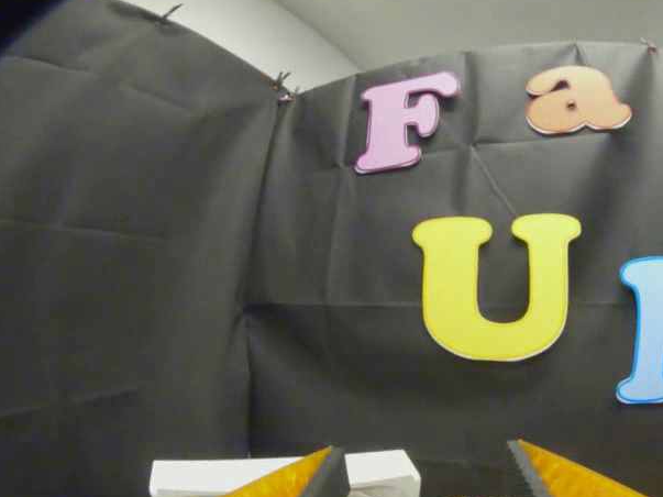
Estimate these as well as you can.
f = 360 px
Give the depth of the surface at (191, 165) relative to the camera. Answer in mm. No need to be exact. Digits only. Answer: 904
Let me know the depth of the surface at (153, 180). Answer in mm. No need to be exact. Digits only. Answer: 811
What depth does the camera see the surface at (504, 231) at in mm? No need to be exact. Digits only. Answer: 658
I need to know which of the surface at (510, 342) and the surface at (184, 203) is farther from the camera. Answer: surface at (184, 203)
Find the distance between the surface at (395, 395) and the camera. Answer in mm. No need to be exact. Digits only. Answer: 689
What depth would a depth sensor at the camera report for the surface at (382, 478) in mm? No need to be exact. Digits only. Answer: 244
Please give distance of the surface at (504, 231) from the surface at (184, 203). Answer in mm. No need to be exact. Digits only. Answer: 785
